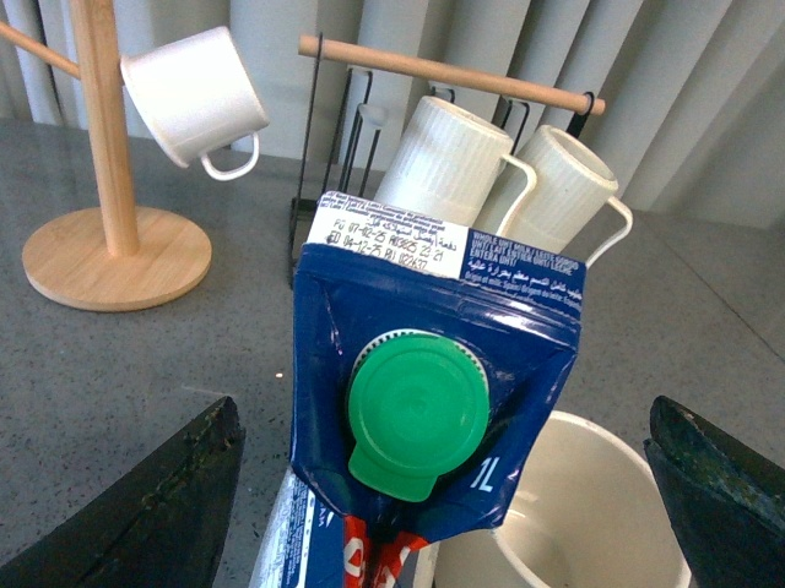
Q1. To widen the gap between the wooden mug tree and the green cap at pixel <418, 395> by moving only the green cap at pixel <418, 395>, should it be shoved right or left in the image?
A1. right

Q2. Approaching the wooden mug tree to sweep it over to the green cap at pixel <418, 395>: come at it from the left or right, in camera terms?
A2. left

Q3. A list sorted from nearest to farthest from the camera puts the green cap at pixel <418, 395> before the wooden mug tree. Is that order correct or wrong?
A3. correct

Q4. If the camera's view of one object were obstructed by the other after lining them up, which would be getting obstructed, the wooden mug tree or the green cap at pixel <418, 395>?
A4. the wooden mug tree

